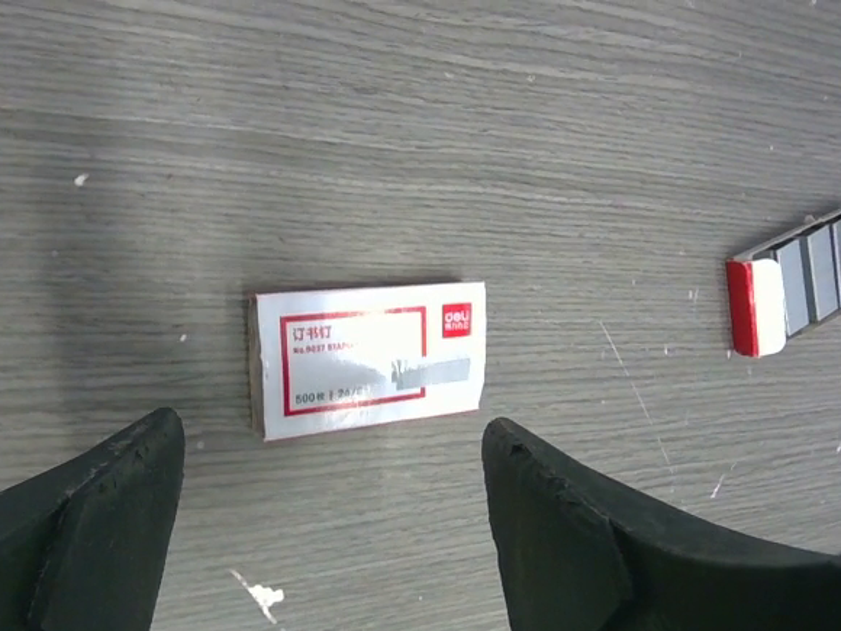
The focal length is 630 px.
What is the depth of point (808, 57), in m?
0.230
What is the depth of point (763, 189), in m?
0.234
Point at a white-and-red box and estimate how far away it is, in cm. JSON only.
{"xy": [367, 354], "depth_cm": 17.2}
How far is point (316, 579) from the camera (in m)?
0.193
